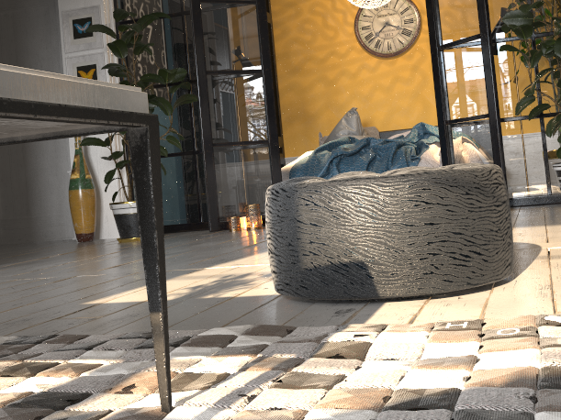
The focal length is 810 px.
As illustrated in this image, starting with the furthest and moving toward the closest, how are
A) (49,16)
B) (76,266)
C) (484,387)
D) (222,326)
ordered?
1. (49,16)
2. (76,266)
3. (222,326)
4. (484,387)

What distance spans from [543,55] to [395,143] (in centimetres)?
169

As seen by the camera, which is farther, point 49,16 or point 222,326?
point 49,16

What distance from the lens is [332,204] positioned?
2.17m

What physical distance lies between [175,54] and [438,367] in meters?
5.58

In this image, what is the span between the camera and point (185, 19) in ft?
21.5

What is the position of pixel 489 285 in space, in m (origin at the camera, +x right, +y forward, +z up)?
(0.60, 2.34, -0.21)

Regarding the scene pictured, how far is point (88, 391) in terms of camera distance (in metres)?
1.44

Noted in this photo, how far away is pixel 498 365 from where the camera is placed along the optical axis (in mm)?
1329

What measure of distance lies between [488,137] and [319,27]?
384cm

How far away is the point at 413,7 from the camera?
8.57 meters

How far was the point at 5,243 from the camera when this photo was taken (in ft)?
24.3

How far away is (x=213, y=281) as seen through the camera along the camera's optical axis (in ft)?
9.98

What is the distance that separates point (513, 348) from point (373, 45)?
759 centimetres

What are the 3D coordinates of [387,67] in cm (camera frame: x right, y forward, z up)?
(116, 873, 155)

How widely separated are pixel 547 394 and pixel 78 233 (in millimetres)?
5673

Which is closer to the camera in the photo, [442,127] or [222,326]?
[222,326]

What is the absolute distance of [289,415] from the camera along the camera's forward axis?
3.82 ft

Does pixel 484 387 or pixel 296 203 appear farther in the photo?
pixel 296 203

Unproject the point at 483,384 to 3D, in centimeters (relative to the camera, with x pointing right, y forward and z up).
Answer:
(30, 123, -26)

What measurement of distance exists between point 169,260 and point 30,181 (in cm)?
371

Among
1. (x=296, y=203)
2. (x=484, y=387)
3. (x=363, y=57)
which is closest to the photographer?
(x=484, y=387)

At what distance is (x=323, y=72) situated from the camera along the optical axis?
29.4 ft
